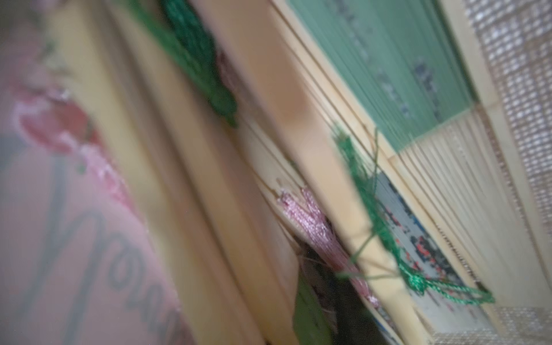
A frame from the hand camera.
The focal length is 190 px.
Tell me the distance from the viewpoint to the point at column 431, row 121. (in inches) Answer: 3 inches
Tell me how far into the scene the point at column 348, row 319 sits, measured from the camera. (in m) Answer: 0.07 metres
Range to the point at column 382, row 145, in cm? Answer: 8 centimetres
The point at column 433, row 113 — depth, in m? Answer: 0.07 metres
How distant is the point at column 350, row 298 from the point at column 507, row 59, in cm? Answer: 9 centimetres
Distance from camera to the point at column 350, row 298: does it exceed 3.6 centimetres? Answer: Yes
